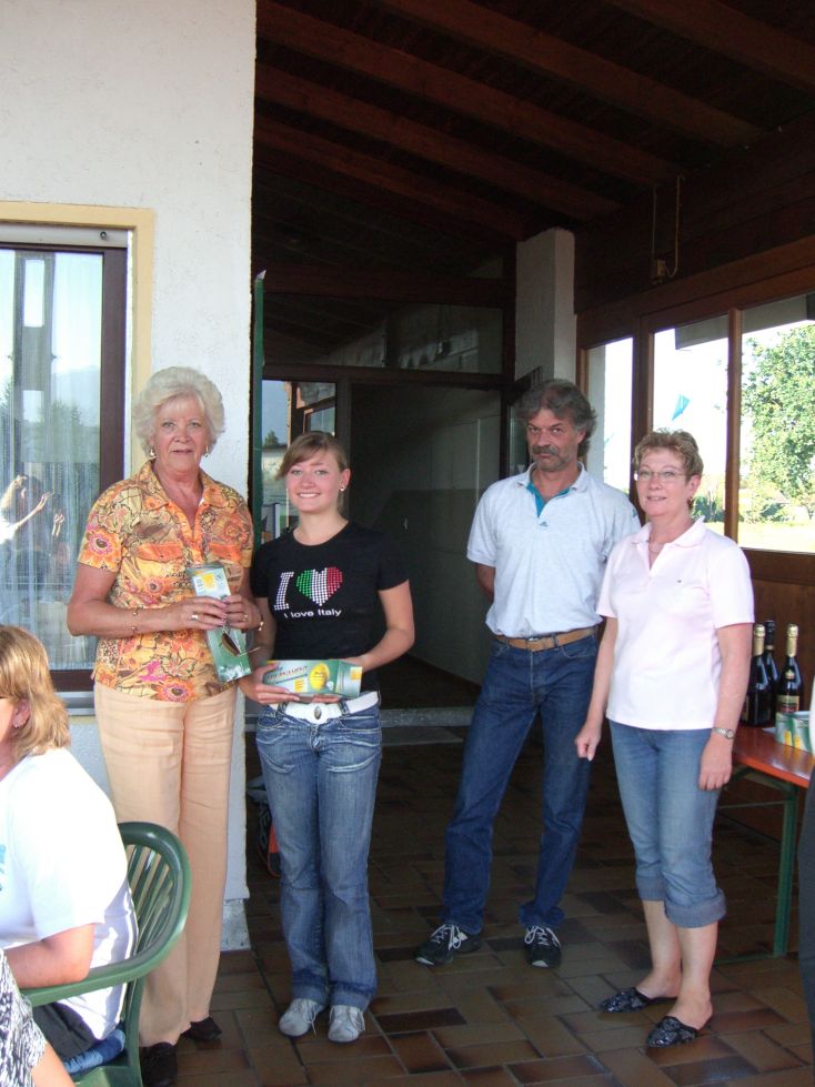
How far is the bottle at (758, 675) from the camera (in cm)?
364.6
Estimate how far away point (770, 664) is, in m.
3.68
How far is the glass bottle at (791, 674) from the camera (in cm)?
368.0
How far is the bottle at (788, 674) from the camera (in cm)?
368.0
